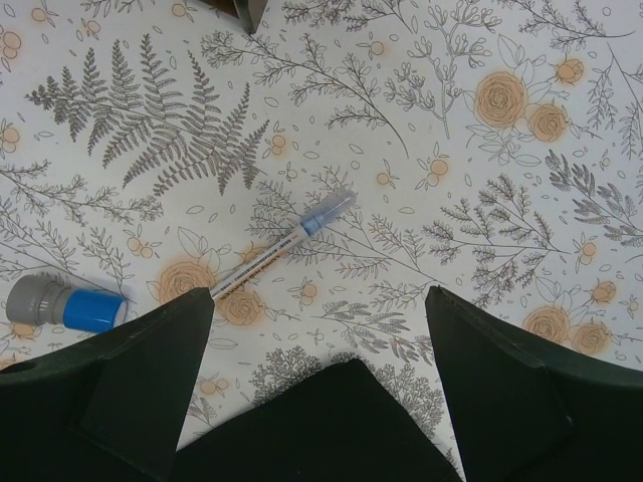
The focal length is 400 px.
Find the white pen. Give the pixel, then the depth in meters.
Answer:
[269, 256], 0.275 meters

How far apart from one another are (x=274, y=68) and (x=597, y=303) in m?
0.31

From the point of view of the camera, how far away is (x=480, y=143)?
0.941 feet

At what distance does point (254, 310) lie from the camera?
291 millimetres

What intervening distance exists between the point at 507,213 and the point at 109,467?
0.959 ft

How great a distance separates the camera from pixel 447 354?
0.407ft

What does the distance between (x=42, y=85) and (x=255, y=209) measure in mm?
161

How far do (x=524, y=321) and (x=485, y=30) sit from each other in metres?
0.22

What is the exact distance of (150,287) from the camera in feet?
0.93

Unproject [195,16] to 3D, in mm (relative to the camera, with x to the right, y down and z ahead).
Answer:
(-84, -152, 259)

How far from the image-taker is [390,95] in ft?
0.91

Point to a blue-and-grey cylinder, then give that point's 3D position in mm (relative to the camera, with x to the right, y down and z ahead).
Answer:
[65,304], at (-167, 39, 254)

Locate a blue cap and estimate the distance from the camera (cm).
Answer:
(327, 212), 27.8 cm

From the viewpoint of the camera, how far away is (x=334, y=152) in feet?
0.92

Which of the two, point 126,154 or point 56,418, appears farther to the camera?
point 126,154

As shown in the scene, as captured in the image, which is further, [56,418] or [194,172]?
[194,172]

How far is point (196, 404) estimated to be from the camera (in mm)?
298

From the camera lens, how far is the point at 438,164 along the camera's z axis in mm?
287

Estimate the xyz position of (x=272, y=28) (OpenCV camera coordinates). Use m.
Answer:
(-0.033, -0.146, 0.264)

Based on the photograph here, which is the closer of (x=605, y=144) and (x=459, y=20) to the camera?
(x=459, y=20)
